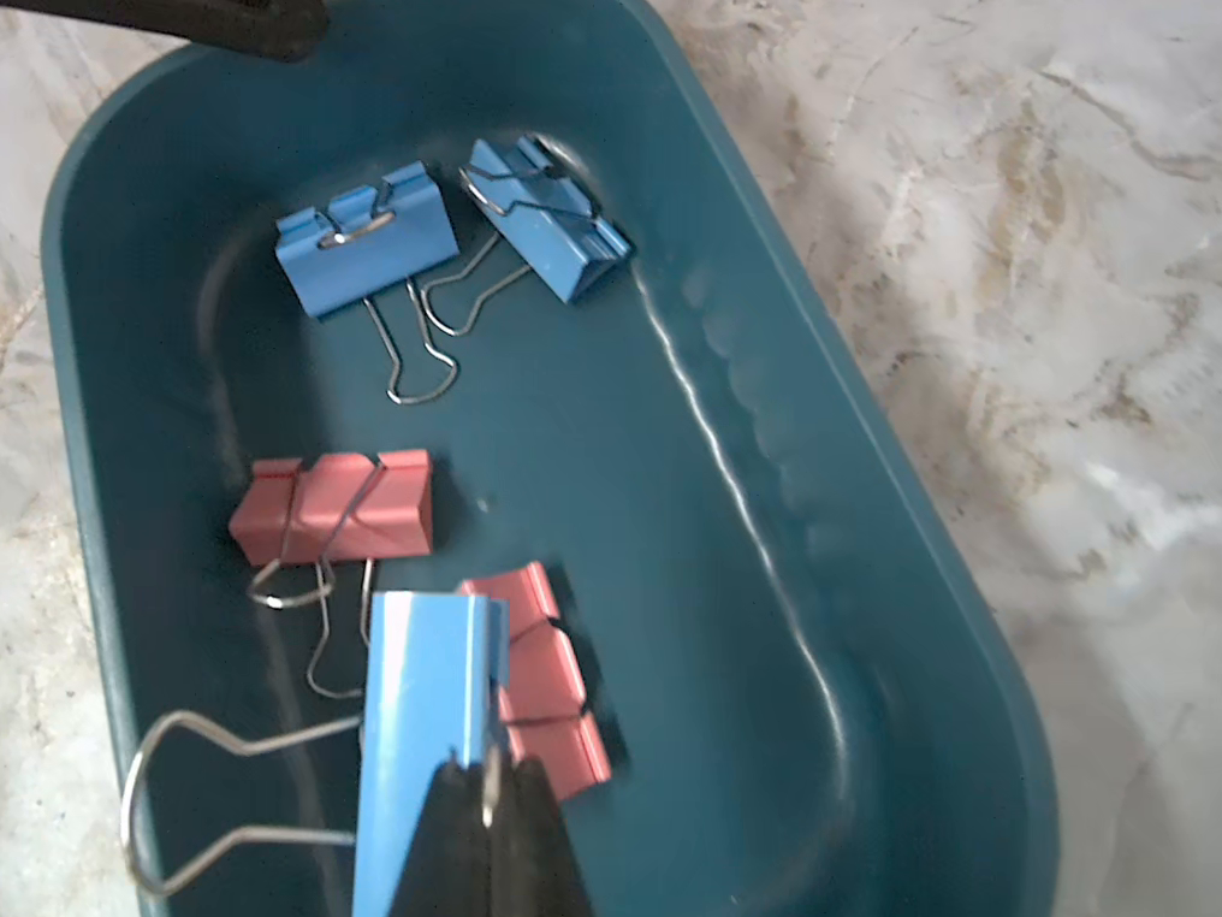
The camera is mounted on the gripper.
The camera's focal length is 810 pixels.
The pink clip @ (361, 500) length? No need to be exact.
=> 5 cm
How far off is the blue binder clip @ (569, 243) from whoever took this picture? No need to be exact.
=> 24 cm
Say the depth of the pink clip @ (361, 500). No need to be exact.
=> 22 cm
